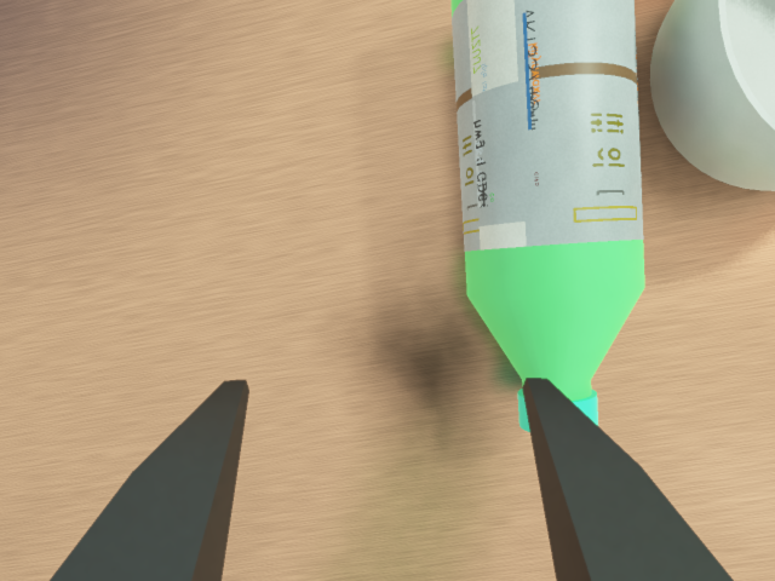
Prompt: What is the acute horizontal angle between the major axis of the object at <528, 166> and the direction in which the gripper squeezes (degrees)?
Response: 87

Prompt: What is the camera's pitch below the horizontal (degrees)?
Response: 84

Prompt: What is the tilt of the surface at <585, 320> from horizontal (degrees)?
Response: 31

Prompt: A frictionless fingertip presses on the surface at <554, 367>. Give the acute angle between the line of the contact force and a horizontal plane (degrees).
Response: 58

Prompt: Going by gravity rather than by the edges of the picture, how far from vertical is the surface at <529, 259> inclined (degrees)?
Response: 66

